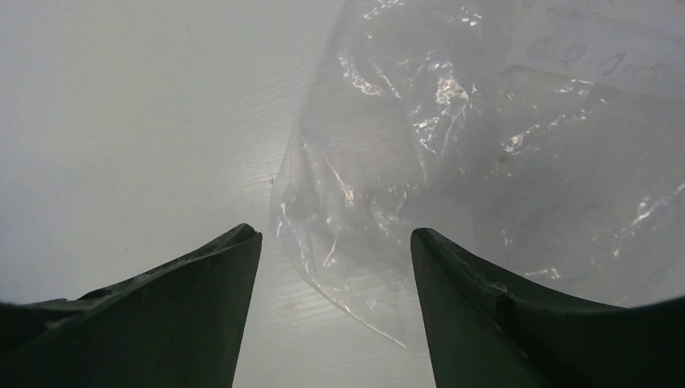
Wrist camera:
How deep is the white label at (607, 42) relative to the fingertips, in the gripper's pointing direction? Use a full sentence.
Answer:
For the fingertips to be even with the white label at (607, 42), the arm must advance 11.9 cm.
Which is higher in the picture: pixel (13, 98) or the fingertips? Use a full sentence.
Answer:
In the picture, pixel (13, 98) appears higher than the fingertips.
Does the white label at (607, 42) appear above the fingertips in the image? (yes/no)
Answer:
Yes.
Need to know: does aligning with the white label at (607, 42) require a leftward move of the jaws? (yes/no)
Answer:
no
